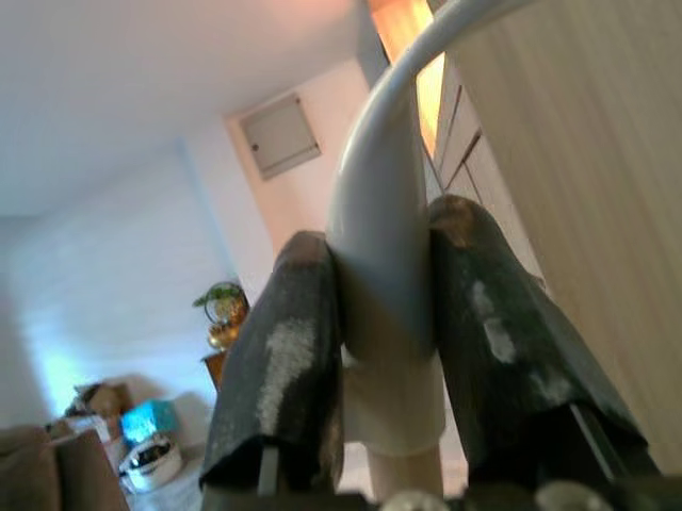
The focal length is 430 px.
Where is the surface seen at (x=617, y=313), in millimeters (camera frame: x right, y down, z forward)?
(498, 110, 758)

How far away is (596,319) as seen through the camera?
76.7cm

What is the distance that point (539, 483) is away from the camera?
3.30 inches

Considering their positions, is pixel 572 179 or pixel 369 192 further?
pixel 572 179

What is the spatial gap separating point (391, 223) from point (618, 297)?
841mm

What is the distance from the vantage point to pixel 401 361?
0.278 ft

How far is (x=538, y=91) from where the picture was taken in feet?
2.533

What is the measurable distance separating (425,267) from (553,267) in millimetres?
792

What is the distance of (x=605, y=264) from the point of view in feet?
2.479

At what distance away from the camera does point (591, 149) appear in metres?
0.751

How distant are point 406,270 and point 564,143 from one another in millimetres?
813

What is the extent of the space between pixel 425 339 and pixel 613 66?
34.39 inches

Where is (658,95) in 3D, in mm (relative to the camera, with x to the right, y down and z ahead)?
(547, -267, 727)

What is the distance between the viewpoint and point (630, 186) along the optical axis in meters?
0.739

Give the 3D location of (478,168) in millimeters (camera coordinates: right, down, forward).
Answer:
(329, -193, 997)

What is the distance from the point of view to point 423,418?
0.091m

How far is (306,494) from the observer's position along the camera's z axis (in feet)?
0.313

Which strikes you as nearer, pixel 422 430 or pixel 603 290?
pixel 422 430

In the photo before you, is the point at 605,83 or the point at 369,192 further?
the point at 605,83

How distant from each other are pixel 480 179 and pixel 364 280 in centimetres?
103.3

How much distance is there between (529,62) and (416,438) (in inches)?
33.43
